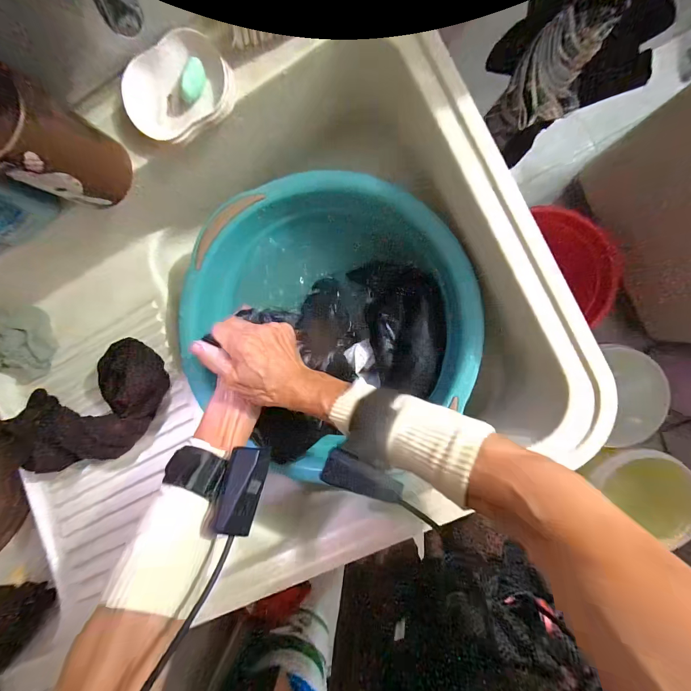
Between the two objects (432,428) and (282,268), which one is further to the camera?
(282,268)

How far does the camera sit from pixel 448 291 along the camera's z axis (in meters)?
0.396

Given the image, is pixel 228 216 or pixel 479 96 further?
pixel 479 96

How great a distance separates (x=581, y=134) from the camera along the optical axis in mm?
1291

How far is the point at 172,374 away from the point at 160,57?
1.199 ft

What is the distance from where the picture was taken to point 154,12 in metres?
0.341

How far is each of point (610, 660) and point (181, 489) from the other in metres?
0.293

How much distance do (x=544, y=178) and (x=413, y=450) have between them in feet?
4.984

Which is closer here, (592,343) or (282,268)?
(592,343)

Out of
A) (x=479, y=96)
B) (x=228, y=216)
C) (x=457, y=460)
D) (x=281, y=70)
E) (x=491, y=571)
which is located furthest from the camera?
(x=479, y=96)

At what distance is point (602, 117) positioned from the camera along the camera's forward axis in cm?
122.8

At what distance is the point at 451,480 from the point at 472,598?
0.162 metres

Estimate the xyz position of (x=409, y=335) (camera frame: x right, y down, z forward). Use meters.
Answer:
(0.085, -0.014, 0.425)

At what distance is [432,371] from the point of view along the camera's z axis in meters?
0.408

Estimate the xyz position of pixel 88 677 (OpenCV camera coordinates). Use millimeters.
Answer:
(-164, 212, 204)

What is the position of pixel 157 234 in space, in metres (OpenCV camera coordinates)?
(-0.288, -0.171, 0.491)

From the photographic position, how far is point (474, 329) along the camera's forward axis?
38.2 cm

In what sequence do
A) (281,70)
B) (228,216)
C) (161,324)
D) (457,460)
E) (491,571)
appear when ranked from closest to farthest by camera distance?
(457,460) → (491,571) → (281,70) → (228,216) → (161,324)

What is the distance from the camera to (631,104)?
114.4 cm

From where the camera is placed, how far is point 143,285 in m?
0.478

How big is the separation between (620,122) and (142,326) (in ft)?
5.574

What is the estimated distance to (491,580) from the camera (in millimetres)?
296

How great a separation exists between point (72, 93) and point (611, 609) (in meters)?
0.572
